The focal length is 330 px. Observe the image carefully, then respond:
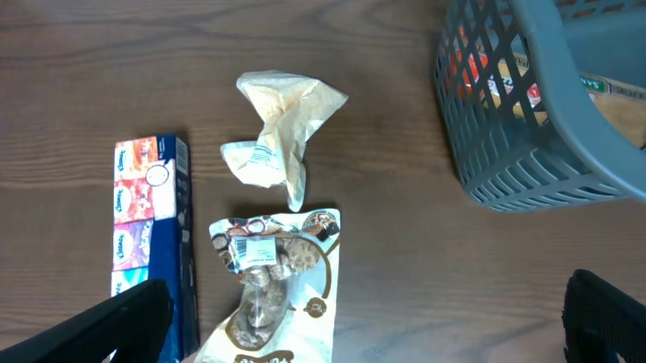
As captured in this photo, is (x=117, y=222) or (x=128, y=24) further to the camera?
(x=128, y=24)

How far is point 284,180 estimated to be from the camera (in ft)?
1.27

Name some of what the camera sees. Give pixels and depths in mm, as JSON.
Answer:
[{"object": "pouch", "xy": [273, 292], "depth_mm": 363}]

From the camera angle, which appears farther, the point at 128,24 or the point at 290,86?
the point at 128,24

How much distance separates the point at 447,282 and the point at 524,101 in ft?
0.84

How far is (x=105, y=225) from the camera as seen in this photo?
0.44 meters

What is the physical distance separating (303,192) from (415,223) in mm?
146

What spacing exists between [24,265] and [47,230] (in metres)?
0.05

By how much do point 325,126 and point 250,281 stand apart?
223 mm

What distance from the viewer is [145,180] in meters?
0.39

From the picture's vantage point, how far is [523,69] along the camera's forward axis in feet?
0.67

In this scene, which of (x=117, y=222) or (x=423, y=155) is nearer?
(x=117, y=222)

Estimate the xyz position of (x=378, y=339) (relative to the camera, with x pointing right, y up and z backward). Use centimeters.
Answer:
(6.2, -18.4, -38.1)

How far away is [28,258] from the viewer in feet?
1.41

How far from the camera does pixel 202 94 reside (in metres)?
0.48

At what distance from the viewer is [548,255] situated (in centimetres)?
39.3

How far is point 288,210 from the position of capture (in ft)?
1.39

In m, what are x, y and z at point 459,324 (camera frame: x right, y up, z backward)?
(0.158, -0.166, -0.380)
